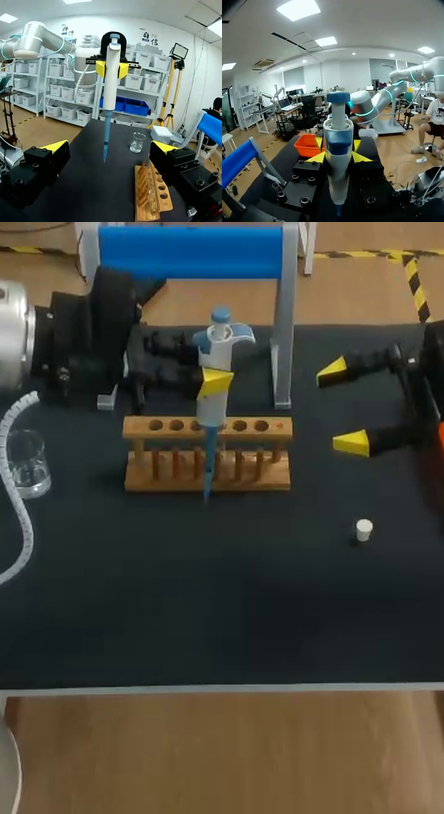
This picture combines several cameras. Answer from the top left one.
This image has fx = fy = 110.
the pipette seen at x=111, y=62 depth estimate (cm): 18.3
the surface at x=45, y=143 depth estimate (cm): 151.4
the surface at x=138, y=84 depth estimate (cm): 177.0
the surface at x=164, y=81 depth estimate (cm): 211.9
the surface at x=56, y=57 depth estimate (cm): 189.8
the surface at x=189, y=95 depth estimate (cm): 220.4
